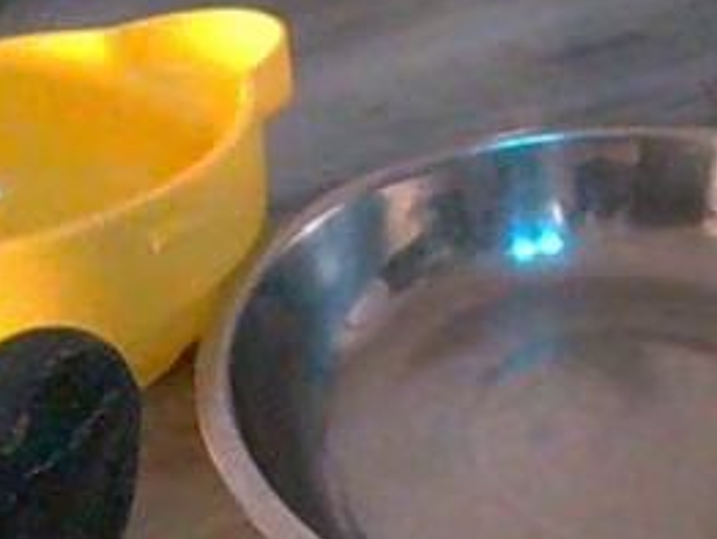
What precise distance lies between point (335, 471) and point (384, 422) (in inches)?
0.73

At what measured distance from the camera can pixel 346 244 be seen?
23.9 cm

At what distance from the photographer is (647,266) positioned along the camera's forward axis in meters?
0.25

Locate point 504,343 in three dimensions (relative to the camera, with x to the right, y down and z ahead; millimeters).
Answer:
(32, 16, 239)

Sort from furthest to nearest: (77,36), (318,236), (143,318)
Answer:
(77,36)
(318,236)
(143,318)

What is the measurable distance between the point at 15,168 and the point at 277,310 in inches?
3.63

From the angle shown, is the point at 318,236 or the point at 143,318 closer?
the point at 143,318

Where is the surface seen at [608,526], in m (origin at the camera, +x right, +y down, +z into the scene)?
(0.045, 0.046, 0.196)

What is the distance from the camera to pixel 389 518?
19.6 cm

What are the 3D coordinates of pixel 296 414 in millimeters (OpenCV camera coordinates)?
(-12, 27, 209)

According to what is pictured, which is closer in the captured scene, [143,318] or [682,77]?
[143,318]

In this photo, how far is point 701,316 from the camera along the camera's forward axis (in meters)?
0.24

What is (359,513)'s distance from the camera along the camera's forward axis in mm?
195

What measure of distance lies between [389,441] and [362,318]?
0.107ft

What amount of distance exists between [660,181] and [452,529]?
4.06 inches

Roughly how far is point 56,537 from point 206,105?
7.59 inches

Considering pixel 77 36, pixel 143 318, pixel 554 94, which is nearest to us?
pixel 143 318

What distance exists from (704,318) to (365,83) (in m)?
0.17

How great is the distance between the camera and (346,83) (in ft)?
1.23

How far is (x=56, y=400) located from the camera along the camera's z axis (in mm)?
85

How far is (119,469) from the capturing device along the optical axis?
96 mm

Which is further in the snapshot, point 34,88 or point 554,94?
point 554,94

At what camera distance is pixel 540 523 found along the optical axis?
0.20m
